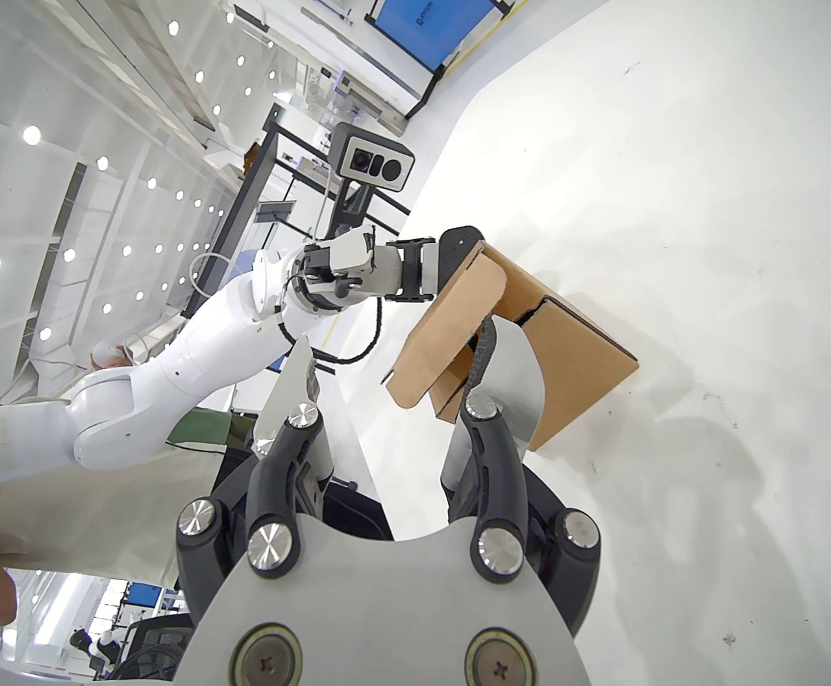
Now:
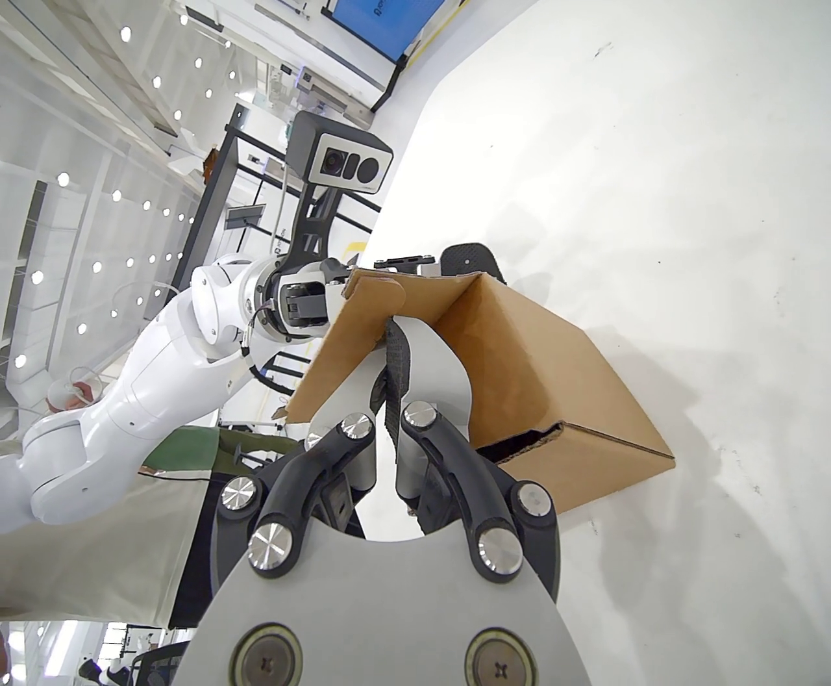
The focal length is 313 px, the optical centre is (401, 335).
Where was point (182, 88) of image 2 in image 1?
[222, 84]
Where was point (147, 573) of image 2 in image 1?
[160, 534]
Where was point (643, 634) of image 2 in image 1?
[637, 556]
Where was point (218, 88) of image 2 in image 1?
[257, 86]
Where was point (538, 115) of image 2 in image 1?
[568, 125]
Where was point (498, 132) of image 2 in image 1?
[530, 139]
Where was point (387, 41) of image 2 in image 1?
[426, 51]
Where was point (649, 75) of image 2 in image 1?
[669, 94]
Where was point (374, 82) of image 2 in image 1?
[410, 89]
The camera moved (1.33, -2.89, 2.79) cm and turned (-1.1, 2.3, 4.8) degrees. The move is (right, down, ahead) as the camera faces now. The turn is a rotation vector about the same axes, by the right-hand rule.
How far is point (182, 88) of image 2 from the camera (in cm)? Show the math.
In image 1: (222, 84)
Lens distortion: too large to triangulate
Depth by eye ~ 373.2 cm
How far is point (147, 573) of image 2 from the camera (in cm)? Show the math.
In image 1: (160, 534)
Lens distortion: too large to triangulate
Depth by eye ~ 55.0 cm
